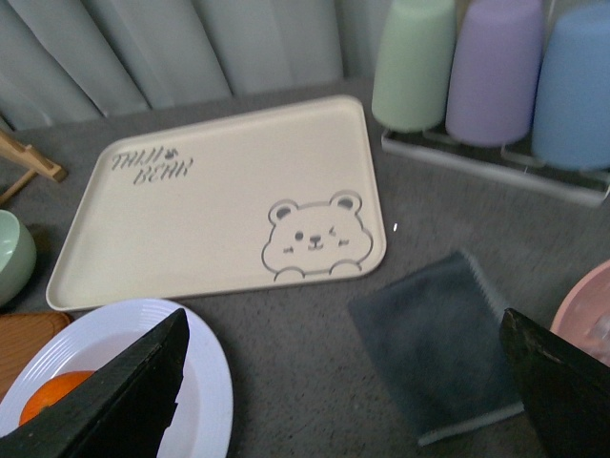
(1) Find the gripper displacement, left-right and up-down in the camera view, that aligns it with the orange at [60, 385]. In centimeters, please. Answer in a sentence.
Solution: Centering the claw on the orange at [60, 385] means moving it 20.5 centimetres to the left and 18.7 centimetres down.
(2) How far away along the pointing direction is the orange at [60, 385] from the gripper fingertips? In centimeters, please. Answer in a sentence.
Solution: Depth-wise, along the approach, the orange at [60, 385] lies in front of the fingers by 12.3 centimetres.
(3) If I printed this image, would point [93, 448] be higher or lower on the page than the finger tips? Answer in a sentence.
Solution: Point [93, 448] is lower in the image.
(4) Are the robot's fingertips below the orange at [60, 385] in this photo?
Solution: No.
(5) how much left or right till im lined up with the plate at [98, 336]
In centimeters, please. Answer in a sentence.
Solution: The left/right displacement of the plate at [98, 336] relative to the tool tip is 20.8 centimetres to the left.
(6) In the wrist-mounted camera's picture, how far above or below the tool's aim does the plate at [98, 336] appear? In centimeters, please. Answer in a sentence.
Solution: In the end effector's frame, the plate at [98, 336]'s up/down displacement from the approach line is 19.7 centimetres down.
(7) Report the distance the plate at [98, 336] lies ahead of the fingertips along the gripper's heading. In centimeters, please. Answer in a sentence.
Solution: In the gripper's forward direction, the gap from the tips to the plate at [98, 336] measures 18.8 centimetres.
